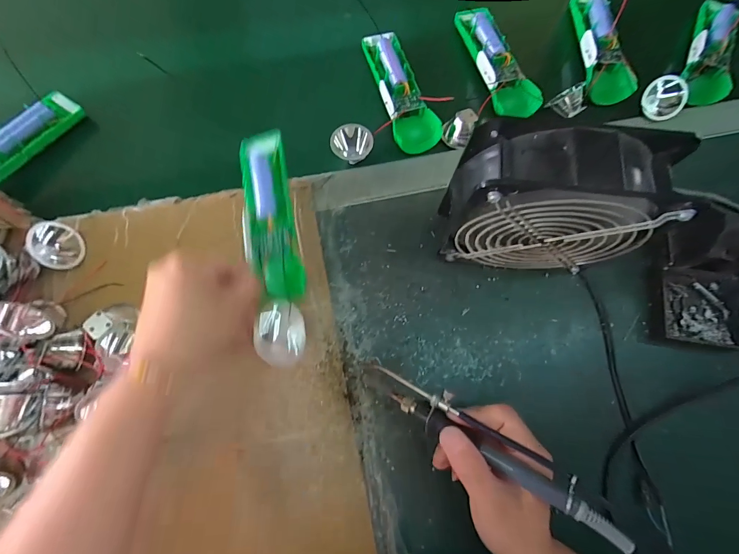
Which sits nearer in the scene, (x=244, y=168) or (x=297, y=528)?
(x=297, y=528)

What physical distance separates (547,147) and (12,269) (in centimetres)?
43.7

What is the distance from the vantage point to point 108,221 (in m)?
0.346

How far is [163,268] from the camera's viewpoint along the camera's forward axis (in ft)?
0.803

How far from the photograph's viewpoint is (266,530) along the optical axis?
0.920 feet

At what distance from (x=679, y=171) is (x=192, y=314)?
0.479m

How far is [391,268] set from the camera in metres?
0.349

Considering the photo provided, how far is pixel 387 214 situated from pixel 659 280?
0.259 metres

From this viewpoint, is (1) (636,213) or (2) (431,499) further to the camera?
(2) (431,499)

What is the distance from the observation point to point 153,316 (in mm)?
234

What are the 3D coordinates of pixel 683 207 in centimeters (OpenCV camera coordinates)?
(18.6, -4.1, 20.8)

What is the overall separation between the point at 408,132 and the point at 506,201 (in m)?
0.191

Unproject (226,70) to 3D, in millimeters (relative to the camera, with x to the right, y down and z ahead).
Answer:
(-226, -327, 555)

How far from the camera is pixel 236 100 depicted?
22.54 inches

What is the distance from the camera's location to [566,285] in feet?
1.120

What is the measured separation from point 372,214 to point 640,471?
1.071 ft

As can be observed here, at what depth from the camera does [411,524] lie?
292 mm

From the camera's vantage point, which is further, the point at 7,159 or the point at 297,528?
the point at 7,159

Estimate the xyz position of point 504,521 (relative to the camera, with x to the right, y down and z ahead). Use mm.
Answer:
(88, 160, 228)

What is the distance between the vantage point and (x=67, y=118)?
0.373 m

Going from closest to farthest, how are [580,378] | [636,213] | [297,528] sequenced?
[636,213], [297,528], [580,378]

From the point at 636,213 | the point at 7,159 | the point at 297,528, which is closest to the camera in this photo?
the point at 636,213

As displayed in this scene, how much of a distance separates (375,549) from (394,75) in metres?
0.442
